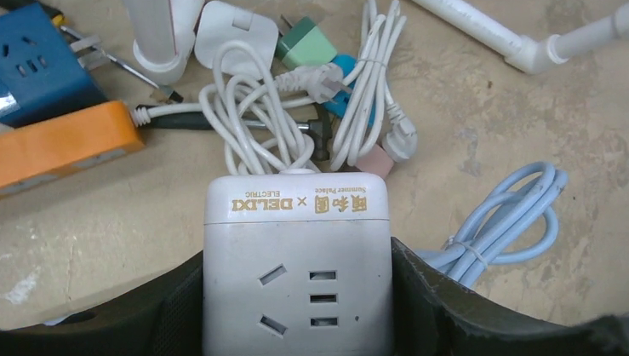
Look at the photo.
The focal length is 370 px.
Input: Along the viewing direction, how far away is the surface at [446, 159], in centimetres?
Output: 39.6
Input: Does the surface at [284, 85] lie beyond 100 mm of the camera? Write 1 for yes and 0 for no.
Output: 1
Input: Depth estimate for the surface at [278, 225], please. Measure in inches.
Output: 4.2
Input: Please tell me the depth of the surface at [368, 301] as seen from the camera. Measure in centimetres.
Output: 10.2
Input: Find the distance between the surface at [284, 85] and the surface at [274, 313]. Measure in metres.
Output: 0.237
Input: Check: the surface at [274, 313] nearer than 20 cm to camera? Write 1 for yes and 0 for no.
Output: 1
